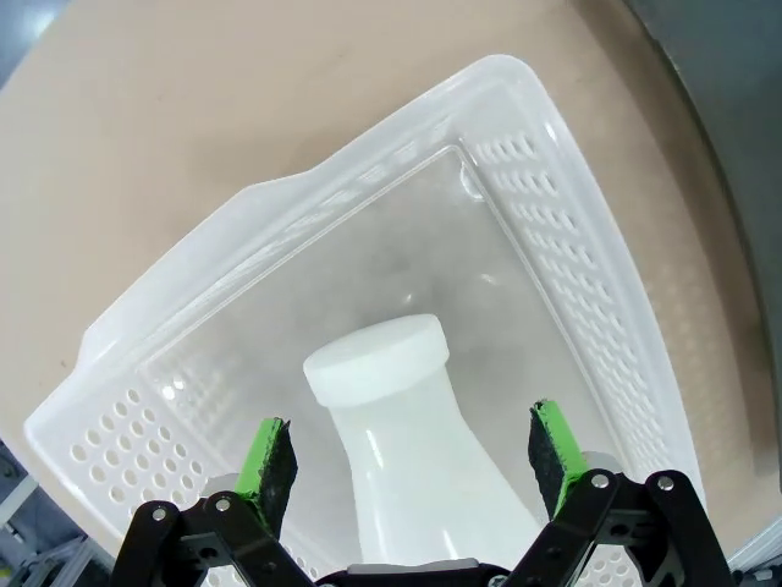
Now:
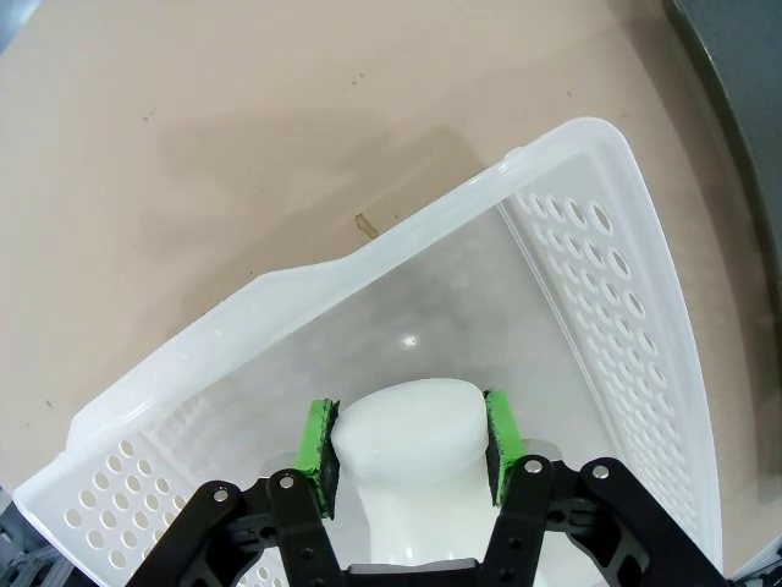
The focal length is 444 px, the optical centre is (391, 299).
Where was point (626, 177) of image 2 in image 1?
[539, 102]
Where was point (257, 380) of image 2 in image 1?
[252, 328]
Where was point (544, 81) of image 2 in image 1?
[501, 52]
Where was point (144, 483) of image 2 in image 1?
[148, 429]
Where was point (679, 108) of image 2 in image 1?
[632, 71]
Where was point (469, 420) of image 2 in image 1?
[437, 345]
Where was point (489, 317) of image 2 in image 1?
[460, 263]
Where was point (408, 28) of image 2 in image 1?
[380, 13]
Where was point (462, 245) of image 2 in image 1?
[432, 197]
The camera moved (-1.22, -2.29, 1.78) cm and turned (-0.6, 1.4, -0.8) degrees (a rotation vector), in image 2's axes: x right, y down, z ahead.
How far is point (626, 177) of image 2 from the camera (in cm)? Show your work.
In image 1: (539, 102)
Lens distortion: too large to triangulate
Depth by eye: about 7.5 cm
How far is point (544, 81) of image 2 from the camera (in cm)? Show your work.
In image 1: (501, 52)
Lens distortion: too large to triangulate
Depth by eye: about 13.6 cm
